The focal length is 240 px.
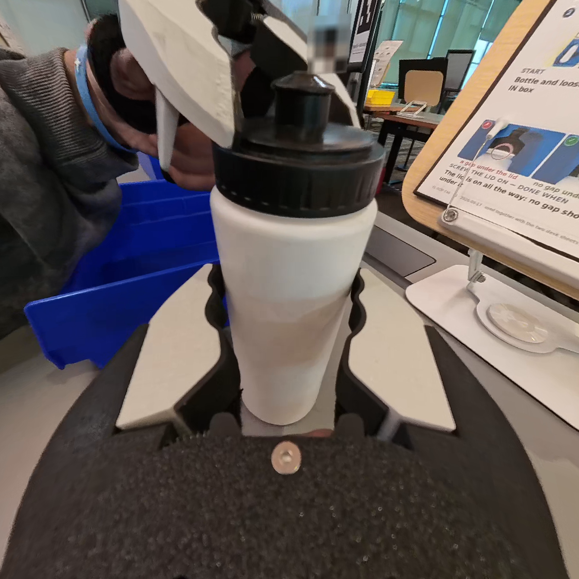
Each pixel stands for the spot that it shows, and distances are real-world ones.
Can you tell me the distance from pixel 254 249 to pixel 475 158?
25.8 centimetres

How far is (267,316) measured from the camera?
109mm

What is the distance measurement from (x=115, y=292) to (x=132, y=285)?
12 millimetres

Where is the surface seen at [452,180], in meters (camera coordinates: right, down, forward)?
(0.160, -0.107, 0.238)

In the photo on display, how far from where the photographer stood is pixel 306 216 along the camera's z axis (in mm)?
80

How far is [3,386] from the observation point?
214mm

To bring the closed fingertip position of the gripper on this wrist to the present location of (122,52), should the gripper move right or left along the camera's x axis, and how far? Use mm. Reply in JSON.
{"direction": "left", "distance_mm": 78}

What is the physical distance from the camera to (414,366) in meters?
0.073

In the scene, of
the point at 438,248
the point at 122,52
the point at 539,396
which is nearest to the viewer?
the point at 122,52

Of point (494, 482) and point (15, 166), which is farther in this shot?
point (15, 166)

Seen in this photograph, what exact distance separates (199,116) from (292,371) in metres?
0.123

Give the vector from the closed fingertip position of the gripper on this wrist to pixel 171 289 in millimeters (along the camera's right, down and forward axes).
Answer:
(-96, 10, 55)

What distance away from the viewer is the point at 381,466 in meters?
0.048

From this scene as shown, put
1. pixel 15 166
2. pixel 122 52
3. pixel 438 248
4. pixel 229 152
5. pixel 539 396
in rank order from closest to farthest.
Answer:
pixel 229 152 → pixel 122 52 → pixel 15 166 → pixel 539 396 → pixel 438 248

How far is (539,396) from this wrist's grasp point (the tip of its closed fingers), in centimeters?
28.5

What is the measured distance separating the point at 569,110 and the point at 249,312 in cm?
29.3

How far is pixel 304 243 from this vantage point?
84 millimetres

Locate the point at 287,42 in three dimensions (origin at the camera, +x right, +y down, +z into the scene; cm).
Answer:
(-0.1, -11.7, 11.5)

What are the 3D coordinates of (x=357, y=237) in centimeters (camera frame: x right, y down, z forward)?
(2.5, -1.9, 9.1)

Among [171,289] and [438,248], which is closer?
[171,289]

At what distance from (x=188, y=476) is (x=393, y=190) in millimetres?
3025

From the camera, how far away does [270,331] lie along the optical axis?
11.6 cm

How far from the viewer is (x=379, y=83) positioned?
2607 millimetres

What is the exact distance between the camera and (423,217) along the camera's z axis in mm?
258

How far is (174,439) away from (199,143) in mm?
161

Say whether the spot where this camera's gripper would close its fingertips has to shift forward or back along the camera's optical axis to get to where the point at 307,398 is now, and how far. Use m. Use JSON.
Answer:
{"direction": "forward", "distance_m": 0.030}

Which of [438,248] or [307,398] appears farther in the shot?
[438,248]
